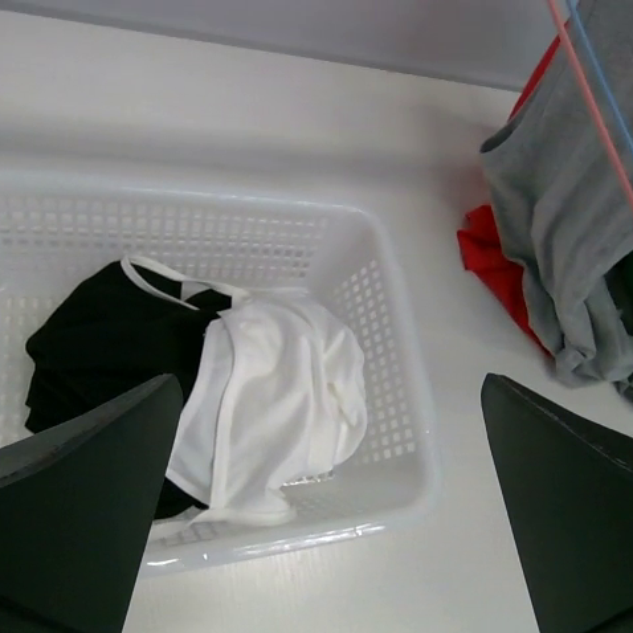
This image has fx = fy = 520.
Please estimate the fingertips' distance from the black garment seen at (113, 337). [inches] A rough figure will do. It measures 9 in.
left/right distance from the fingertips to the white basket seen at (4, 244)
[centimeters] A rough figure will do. Should be 24 cm to the left.
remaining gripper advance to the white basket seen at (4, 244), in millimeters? About 204 mm along the axis.
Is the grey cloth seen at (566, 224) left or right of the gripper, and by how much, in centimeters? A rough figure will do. Looks like 22 cm to the right.
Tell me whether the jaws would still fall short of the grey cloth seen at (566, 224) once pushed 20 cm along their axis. yep
